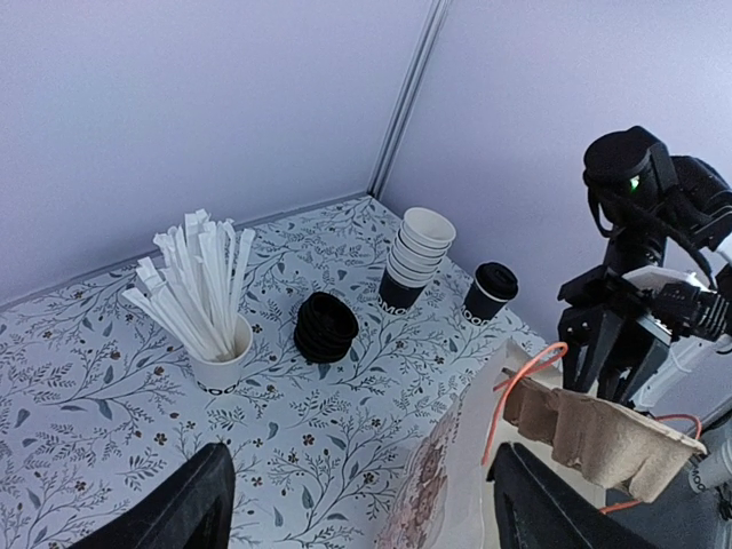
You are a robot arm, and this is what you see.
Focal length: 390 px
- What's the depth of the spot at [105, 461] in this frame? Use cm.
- 37.1cm.
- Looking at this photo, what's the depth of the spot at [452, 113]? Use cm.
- 83.3cm.
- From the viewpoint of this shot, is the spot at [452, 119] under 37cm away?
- No.
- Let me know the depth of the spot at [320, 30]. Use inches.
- 24.1in.
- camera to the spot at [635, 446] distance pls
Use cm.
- 15.7cm.
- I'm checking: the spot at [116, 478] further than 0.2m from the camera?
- Yes.
